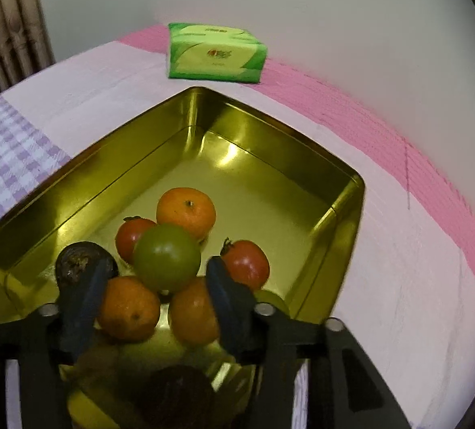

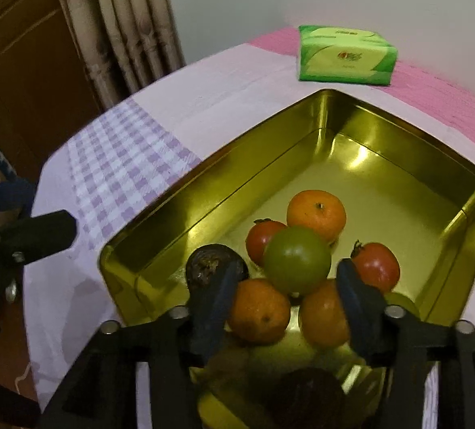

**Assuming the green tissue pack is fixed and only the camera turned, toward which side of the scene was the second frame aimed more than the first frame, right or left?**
left

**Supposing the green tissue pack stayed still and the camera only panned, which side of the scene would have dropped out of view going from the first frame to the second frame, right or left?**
right

